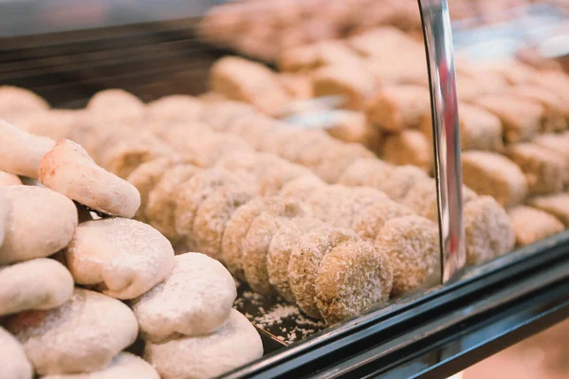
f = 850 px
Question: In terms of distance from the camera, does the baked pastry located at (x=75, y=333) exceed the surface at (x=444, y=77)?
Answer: no

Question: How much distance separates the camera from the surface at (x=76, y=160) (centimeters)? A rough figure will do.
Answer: around 57 cm

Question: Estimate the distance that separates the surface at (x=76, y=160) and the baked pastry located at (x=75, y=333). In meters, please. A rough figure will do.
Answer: around 0.12 m

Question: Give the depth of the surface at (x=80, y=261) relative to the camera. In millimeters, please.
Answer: around 538 mm

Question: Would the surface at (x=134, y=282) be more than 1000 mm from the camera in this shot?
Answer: no

